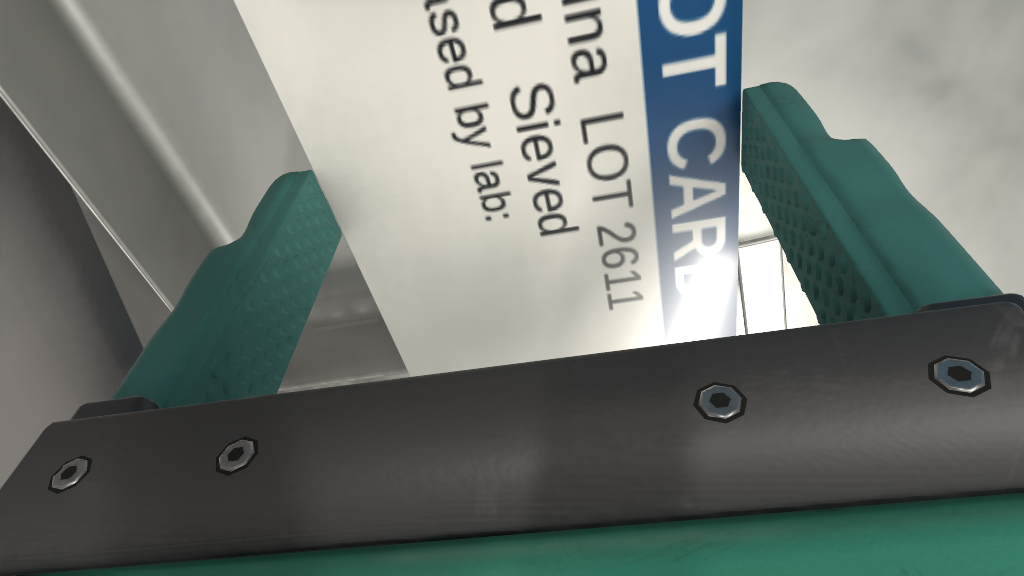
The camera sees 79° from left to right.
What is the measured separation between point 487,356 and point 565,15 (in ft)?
0.333

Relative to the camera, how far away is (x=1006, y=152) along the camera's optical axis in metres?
0.225

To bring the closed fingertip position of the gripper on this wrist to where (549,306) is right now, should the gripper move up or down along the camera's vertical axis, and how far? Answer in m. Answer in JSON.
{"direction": "down", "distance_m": 0.034}

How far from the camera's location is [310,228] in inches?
5.76

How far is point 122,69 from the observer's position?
21.1 cm

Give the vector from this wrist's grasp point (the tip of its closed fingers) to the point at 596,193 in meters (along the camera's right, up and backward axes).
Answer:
(0.018, -0.006, -0.003)

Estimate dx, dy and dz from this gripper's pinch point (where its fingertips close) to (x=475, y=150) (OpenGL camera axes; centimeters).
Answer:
(-1.1, 0.3, 0.3)

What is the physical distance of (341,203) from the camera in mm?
157

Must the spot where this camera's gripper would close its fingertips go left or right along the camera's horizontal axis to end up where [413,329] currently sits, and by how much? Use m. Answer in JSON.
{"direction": "left", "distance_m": 0.032}

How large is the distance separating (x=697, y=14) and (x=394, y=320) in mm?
112

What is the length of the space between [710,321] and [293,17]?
0.131m

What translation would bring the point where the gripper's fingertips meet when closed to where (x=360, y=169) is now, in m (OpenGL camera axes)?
(-0.039, 0.000, -0.001)

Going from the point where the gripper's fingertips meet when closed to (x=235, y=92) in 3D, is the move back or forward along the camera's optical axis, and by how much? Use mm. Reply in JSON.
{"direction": "forward", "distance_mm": 66}

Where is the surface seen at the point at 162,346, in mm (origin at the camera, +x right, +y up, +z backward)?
(-60, -10, -107)

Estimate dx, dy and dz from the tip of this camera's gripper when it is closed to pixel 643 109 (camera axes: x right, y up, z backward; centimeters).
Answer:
(2.6, 1.1, 1.1)

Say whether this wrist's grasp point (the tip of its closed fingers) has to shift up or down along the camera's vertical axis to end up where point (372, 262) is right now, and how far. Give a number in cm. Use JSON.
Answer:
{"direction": "down", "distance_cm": 2.2}

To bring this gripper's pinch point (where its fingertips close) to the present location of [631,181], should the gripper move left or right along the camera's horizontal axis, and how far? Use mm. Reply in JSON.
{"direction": "right", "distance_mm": 26}

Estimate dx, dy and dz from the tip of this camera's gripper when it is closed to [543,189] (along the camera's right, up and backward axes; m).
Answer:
(0.005, -0.005, -0.003)

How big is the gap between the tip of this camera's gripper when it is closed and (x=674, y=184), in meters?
0.037

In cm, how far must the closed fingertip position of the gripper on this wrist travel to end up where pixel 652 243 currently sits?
4.0
